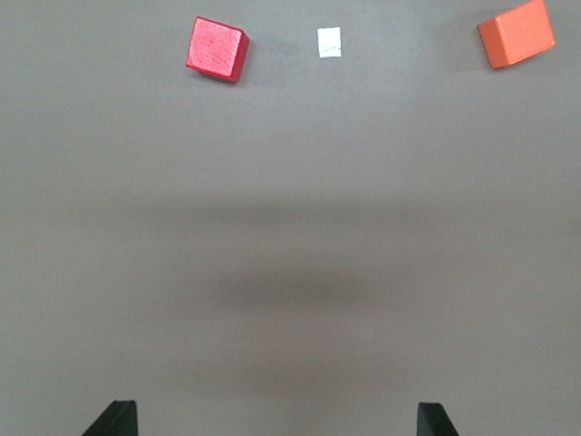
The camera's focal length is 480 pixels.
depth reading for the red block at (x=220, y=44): 478 mm.
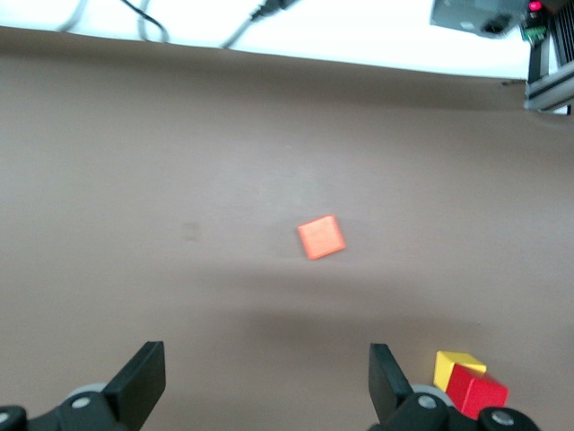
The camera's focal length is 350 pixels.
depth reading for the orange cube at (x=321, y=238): 480 mm.
